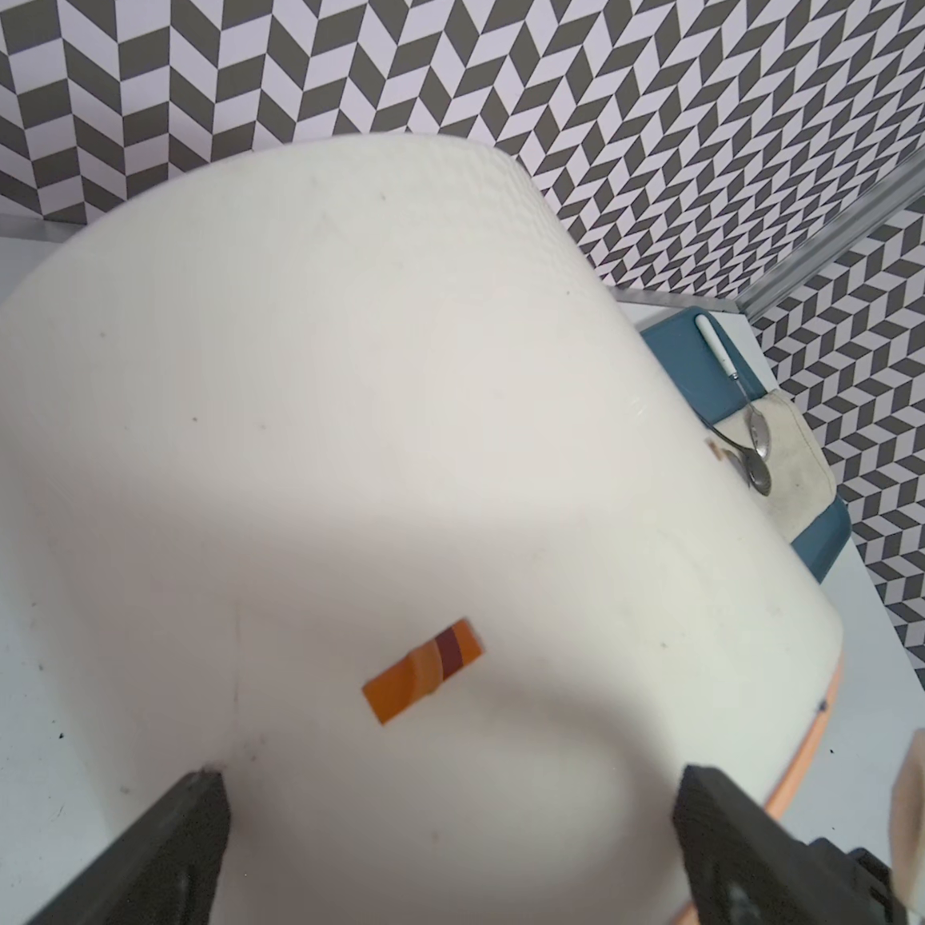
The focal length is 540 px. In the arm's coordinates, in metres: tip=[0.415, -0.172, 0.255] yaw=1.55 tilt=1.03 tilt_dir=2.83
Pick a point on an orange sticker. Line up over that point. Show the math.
Orange sticker: pixel (422, 667)
Going straight down, the gripper lands at: (411, 772)
Error right in the image ≈ 0.000 m
Error up in the image ≈ 0.016 m
Image right, in the arm's axes = (cos(yaw), sin(yaw)) = (cos(1.55), sin(1.55)) = (0.021, 1.000)
Image up, in the arm's axes = (-sin(yaw), cos(yaw)) = (-1.000, 0.021)
Move = error right * image right + error up * image up = 0.000 * (0.021, 1.000) + 0.016 * (-1.000, 0.021) = (-0.016, 0.000) m
New position = tip + move = (0.415, -0.172) + (-0.016, 0.000) = (0.399, -0.172) m
Distance to move = sqrt((-0.016)^2 + 0.000^2) = 0.016 m
Lined up already (within 0.02 m)? 0.016 < 0.02, so yes
